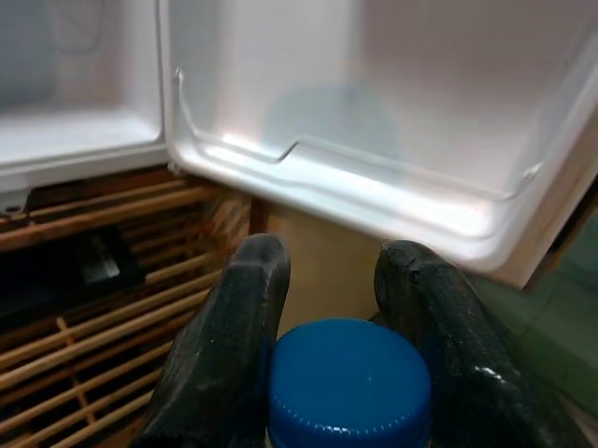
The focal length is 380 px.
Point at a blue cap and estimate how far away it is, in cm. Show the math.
Position in the image: (348, 379)
Endpoints: (270, 383), (430, 383)
Apparent span = 430 − 270 = 160 px
True span ≈ 2.7 cm
Depth = focal length × true span ÷ apparent span = 380 × 2.7 ÷ 160 = 6.4 cm
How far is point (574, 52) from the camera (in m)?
0.207
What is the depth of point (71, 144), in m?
0.397
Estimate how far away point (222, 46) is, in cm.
34.9
